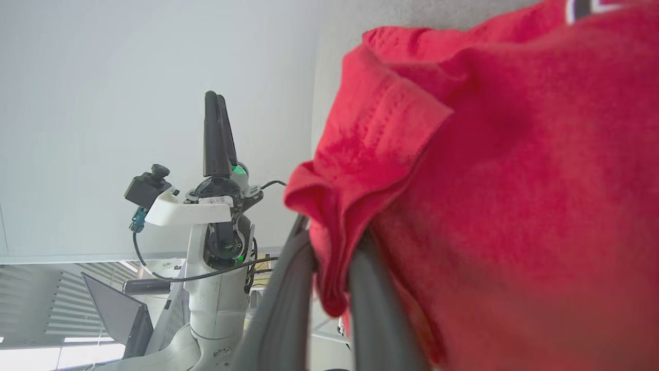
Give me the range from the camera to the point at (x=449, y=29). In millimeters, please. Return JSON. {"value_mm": 161}
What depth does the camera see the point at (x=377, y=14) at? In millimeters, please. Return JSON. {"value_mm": 263}
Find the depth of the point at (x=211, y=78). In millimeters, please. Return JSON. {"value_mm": 633}
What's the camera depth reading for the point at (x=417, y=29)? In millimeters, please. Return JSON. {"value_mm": 180}
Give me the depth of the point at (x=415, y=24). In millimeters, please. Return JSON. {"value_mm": 202}
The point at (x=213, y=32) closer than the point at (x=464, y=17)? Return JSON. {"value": false}
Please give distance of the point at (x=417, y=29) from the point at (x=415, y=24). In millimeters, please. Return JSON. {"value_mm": 29}
